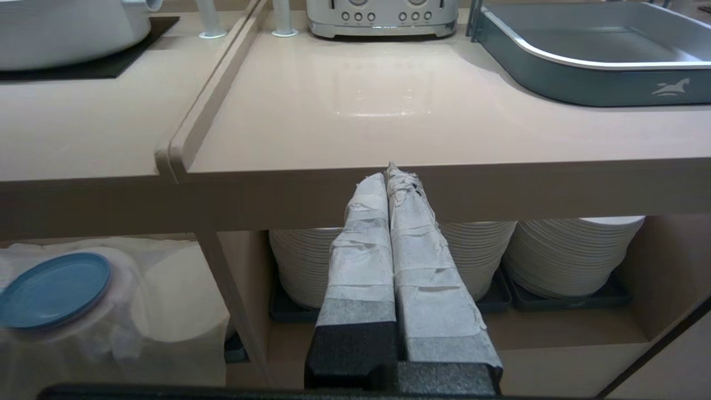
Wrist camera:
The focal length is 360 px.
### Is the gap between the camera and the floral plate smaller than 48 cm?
Floral plate not found

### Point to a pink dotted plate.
Not visible

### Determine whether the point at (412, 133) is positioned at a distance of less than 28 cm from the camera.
No

